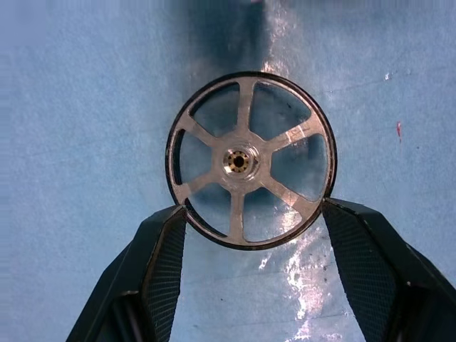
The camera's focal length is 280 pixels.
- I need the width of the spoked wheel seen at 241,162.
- 9.0 centimetres
